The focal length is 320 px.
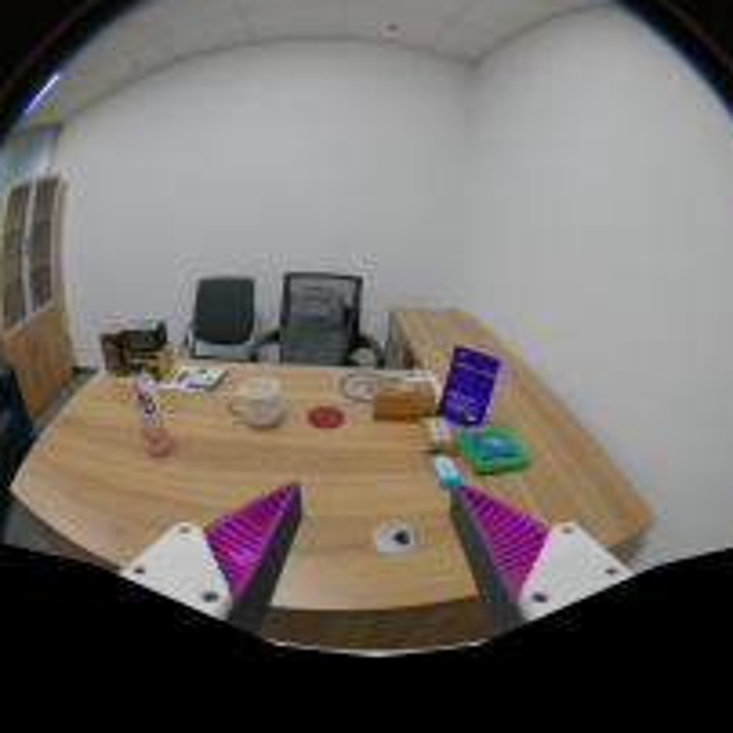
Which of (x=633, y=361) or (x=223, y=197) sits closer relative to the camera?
(x=633, y=361)

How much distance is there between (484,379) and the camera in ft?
2.39

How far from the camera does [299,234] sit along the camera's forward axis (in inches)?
71.55

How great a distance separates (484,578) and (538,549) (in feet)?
0.07

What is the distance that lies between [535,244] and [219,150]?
187.3 cm

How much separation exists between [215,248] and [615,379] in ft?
7.06

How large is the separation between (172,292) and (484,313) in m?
2.00

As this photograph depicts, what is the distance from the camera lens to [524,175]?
1102 mm

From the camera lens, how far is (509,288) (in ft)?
4.35

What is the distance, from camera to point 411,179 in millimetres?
1723

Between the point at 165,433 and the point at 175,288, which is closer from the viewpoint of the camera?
the point at 165,433

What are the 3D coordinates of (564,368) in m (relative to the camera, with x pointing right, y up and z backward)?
(0.696, -0.005, -0.966)

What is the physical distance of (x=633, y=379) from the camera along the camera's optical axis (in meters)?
0.64

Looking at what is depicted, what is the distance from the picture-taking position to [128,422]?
2.027 feet

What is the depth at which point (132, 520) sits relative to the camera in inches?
15.29

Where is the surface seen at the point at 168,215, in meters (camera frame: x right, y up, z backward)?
(-1.317, 0.993, -1.609)

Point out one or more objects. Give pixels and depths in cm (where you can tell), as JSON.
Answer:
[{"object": "purple box", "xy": [469, 382], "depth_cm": 74.7}, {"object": "teal book", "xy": [495, 448], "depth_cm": 65.5}, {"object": "white cup", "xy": [259, 404], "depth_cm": 65.5}, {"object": "wooden desk", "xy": [190, 502], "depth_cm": 46.7}, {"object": "cabinet", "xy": [30, 284]}, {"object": "dish", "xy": [364, 390]}]

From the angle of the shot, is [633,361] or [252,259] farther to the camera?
[252,259]
